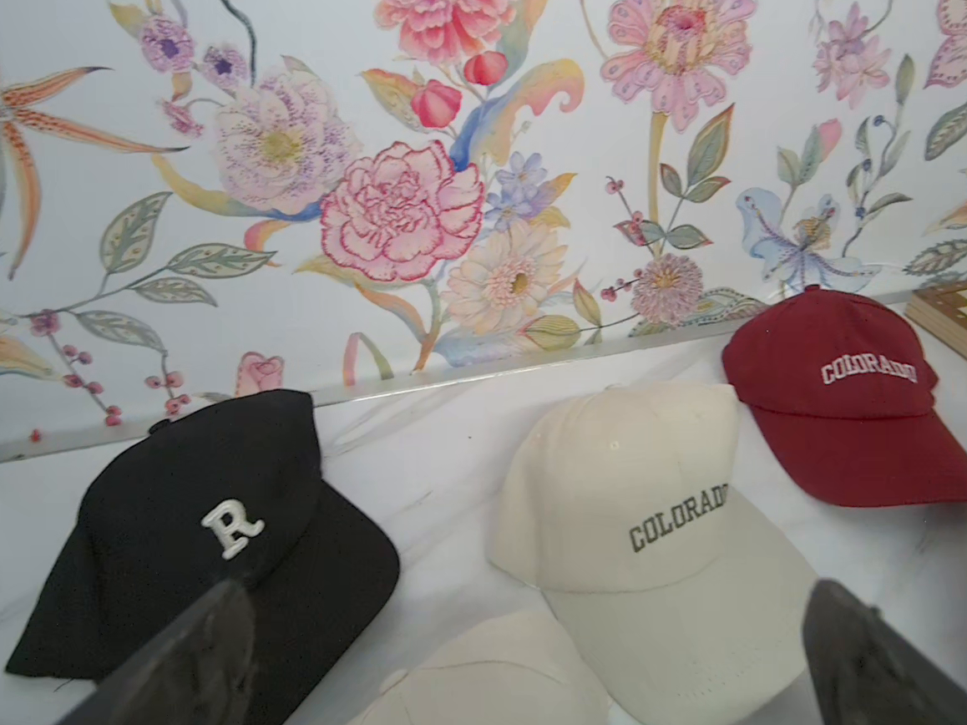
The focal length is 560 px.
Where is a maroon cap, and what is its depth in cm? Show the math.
Position in the image: (835, 381)
Endpoints: (792, 298), (896, 504)
Size in pixels = √((896 - 792)² + (504 - 298)²) = 231 px
True size ≈ 18.5 cm
Depth = focal length × true size / size in pixels = 560 × 18.5 / 231 = 44.8 cm
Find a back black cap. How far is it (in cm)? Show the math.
Position in the image: (212, 503)
Endpoints: (83, 498), (364, 628)
Size in pixels = √((364 - 83)² + (628 - 498)²) = 310 px
True size ≈ 20.5 cm
Depth = focal length × true size / size in pixels = 560 × 20.5 / 310 = 37.0 cm
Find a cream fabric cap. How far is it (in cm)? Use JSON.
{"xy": [674, 583], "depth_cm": 37.3}
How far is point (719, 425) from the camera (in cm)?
40.5
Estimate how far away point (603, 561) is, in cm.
37.3
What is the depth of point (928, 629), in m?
0.366
